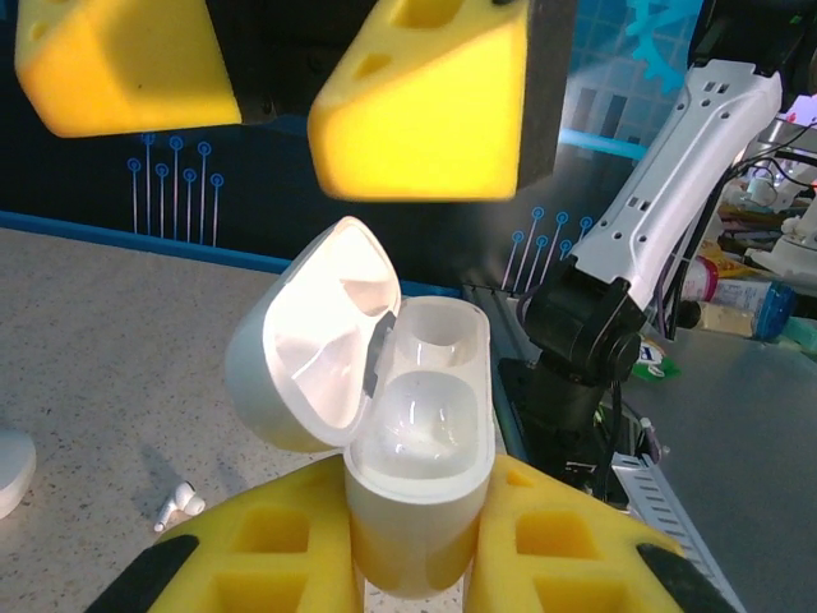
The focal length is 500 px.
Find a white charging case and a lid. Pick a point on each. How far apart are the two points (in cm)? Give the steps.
White charging case: pixel (338, 363), depth ≈ 7.2 cm
Lid: pixel (304, 350), depth ≈ 6.6 cm
Offset across the image ≈ 0.4 cm
Depth offset = 7.2 − 6.6 = 0.6 cm
Straight-line distance = √(offset across the image² + depth offset²) = √(0.4² + 0.6²) = 0.7 cm
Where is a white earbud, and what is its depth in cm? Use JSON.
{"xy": [183, 501], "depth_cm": 30.4}
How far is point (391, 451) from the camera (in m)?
0.067
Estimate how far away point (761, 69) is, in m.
0.361
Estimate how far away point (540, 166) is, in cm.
10.6
